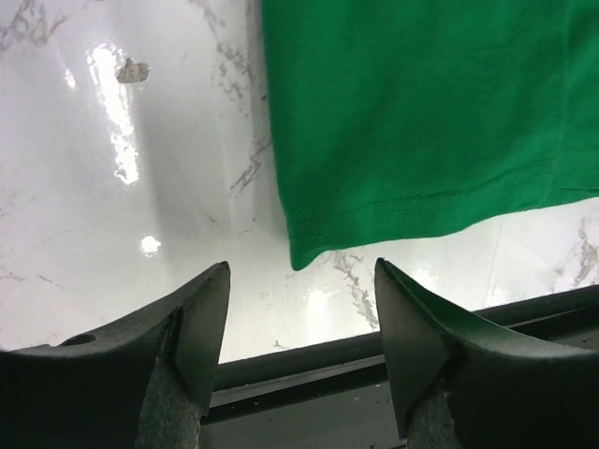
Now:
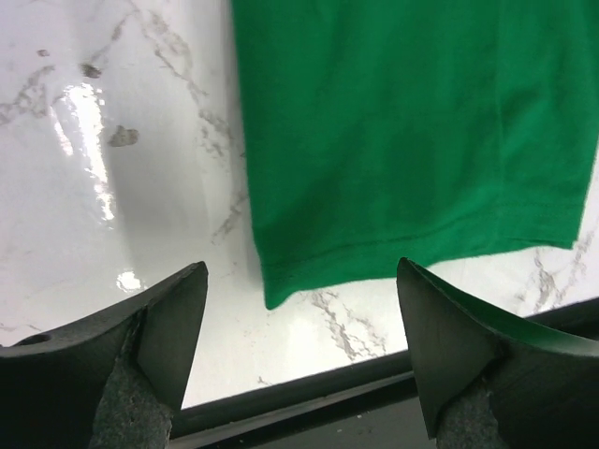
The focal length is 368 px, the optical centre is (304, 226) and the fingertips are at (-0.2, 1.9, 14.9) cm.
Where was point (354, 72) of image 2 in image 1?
out of view
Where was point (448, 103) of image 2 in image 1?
[503, 34]
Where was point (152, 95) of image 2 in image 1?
[163, 24]
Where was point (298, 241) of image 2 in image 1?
[327, 195]
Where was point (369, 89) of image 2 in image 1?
[410, 18]
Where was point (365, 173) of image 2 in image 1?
[404, 119]
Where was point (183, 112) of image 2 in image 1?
[199, 46]
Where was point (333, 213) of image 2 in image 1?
[367, 165]
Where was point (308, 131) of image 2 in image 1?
[339, 70]
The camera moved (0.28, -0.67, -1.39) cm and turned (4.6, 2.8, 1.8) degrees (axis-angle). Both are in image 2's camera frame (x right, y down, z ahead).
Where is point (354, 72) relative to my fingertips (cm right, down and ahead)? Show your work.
In image 1: out of view, so can't triangulate
Depth ≈ 15.2 cm
Right of the camera = (x - centre x) · depth / focal length = (354 - 304) · 15.2 / 368 = 2.1 cm
Down from the camera = (y - centre y) · depth / focal length = (72 - 226) · 15.2 / 368 = -6.4 cm
From the fingertips = (right, down, depth) - fingertips = (2.1, -6.4, 15.2) - (-0.2, 1.9, 14.9) = (2.3, -8.3, 0.3) cm
Between the fingers? no
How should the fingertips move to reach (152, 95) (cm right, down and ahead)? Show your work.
In image 1: (163, 24)
Lens distortion: small
Corrected for the turn = (163, 24) rotated by (-4.6, -2.8, -1.8) degrees = (142, 62)
Parallax in y = 62 - 95 = -33 px
Pixels from centre = 62 - 226 = -164 px
Depth = (focal length · move down - pixels from centre · move ahead) / parallax = (368 · (-0.67) - (-164) · (-1.39)) / (-33) = (-246.56 - 227.96) / (-33) = -474.52 / (-33) = 14.4 cm
Right of the camera = (x - centre x) · depth / focal length = (152 - 304) · 14.4 / 368 = -5.9 cm
Down from the camera = (y - centre y) · depth / focal length = (95 - 226) · 14.4 / 368 = -5.1 cm
From the fingertips = (right, down, depth) - fingertips = (-5.9, -5.1, 14.4) - (-0.2, 1.9, 14.9) = (-5.7, -7.0, -0.5) cm
Between the fingers? no
